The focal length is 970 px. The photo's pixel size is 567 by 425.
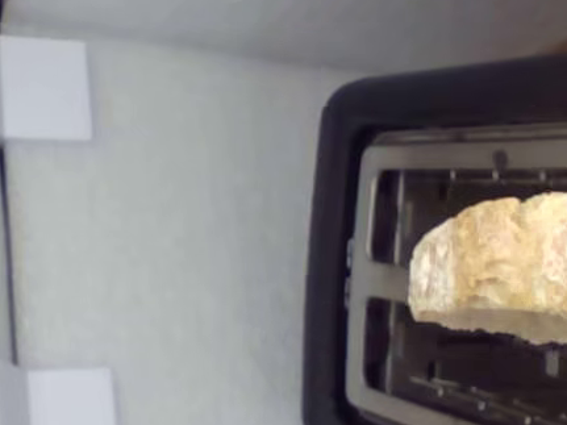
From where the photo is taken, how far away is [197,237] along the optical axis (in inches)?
27.24

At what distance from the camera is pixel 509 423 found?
505 mm

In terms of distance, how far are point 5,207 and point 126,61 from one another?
15.1 centimetres

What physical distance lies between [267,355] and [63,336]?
5.90 inches

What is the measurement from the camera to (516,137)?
19.54 inches

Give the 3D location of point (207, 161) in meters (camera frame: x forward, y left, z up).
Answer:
(0.718, 0.056, 0.038)

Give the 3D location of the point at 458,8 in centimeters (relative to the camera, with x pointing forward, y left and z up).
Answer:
(74.0, -12.8, 14.9)

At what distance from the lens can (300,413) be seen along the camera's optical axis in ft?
2.243

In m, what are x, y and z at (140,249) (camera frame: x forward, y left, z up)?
(0.667, 0.098, -0.025)

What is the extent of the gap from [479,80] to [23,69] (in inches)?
12.35

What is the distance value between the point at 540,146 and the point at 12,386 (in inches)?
12.56

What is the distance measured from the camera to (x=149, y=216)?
679 millimetres

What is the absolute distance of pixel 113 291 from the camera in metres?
0.645

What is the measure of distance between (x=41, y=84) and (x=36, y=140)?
4.1 centimetres

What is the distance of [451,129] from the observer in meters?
0.537

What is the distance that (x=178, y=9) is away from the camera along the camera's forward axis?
0.689 m

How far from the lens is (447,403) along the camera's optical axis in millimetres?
545

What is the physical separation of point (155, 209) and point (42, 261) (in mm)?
93
